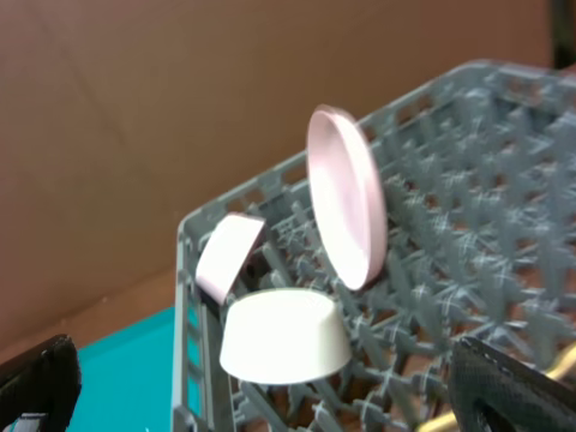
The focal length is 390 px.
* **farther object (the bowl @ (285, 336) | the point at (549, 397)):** The bowl @ (285, 336)
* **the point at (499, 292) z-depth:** 34.3 centimeters
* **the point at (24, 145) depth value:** 55.4 centimeters
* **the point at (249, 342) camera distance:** 32.4 centimeters
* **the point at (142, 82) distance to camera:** 54.7 centimeters
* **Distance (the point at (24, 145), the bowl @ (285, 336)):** 50.0 centimeters
